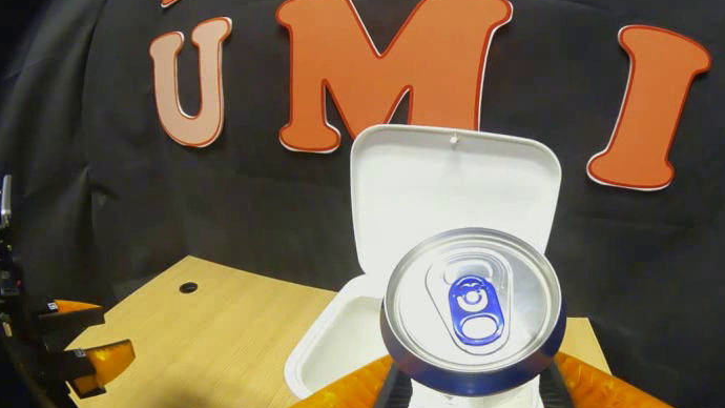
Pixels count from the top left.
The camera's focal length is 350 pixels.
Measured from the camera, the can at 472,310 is 9.1cm away.
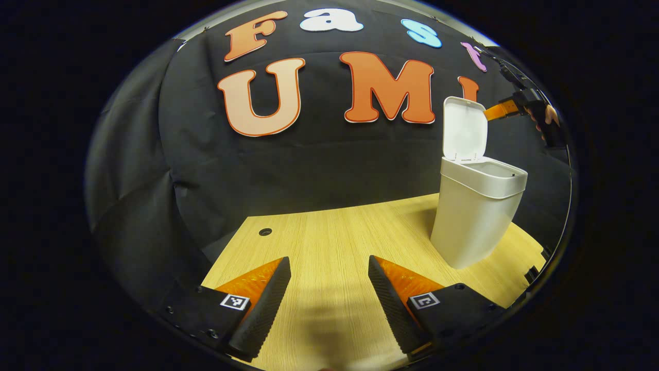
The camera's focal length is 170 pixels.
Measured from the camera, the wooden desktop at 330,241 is 51.4cm away.
